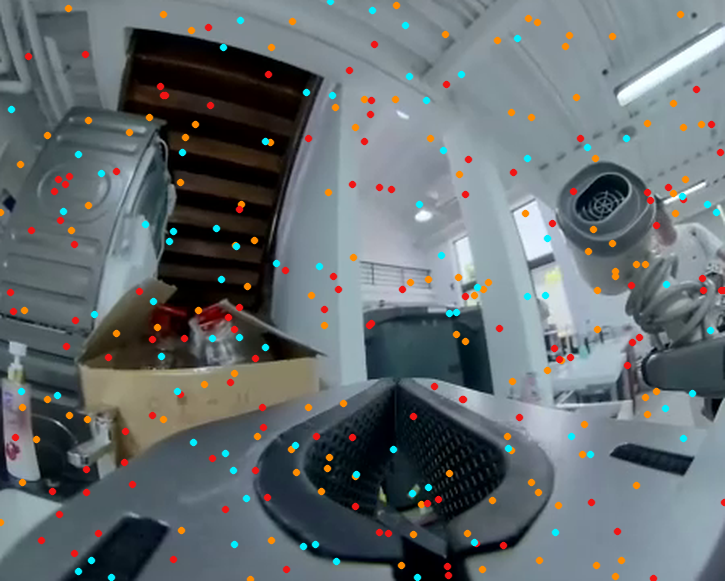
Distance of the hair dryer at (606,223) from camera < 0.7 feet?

yes

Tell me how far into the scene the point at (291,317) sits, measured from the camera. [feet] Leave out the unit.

5.3

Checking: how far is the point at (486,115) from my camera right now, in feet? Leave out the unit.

5.3

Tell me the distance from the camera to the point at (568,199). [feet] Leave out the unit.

0.4

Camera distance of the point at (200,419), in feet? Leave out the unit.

1.4

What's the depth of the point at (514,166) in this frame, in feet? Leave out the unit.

6.3

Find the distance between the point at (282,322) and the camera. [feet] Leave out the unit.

6.2

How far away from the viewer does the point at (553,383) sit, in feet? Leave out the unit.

4.2

